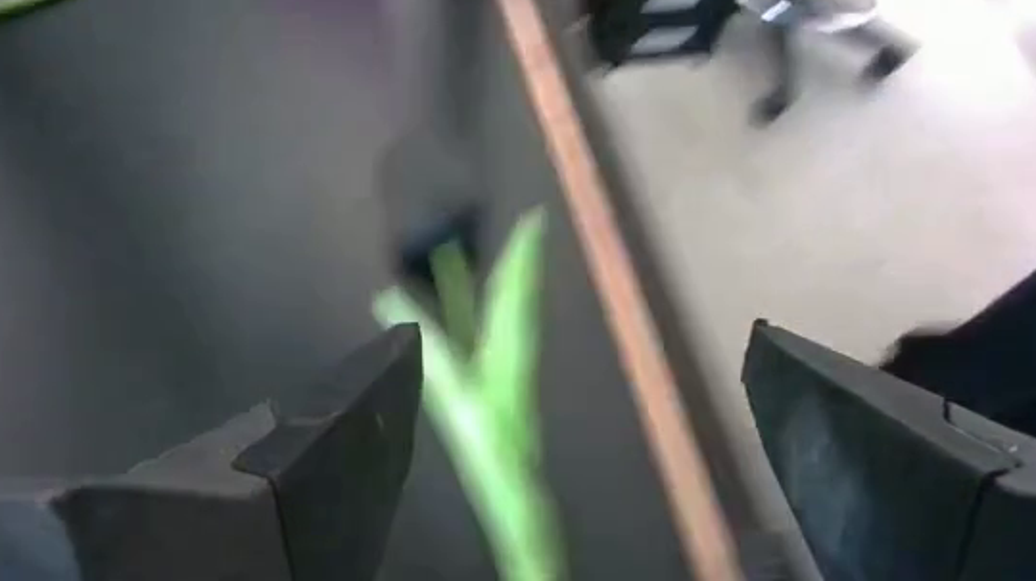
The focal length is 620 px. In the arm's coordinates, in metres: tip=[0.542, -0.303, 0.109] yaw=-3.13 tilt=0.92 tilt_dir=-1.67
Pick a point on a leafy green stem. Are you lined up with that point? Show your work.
Leafy green stem: pixel (486, 399)
Spot straight below the gripper: (518, 475)
Error right in the picture ≈ -0.011 m
Error up in the picture ≈ 0.024 m
Picture right, in the arm's axes = (cos(yaw), sin(yaw)) = (cos(-3.13), sin(-3.13)) = (-1.000, -0.012)
Picture up, in the arm's axes = (-sin(yaw), cos(yaw)) = (0.012, -1.000)
Move = error right × picture right + error up × picture up = -0.011 × (-1.000, -0.012) + 0.024 × (0.012, -1.000) = (0.011, -0.024) m
Goal = tip + move = (0.542, -0.303) + (0.011, -0.024) = (0.553, -0.327) m
Distance to move = √(0.011² + (-0.024)²) = 0.026 m
Lined up (within 0.02 m)? 0.026 ≥ 0.02, so no
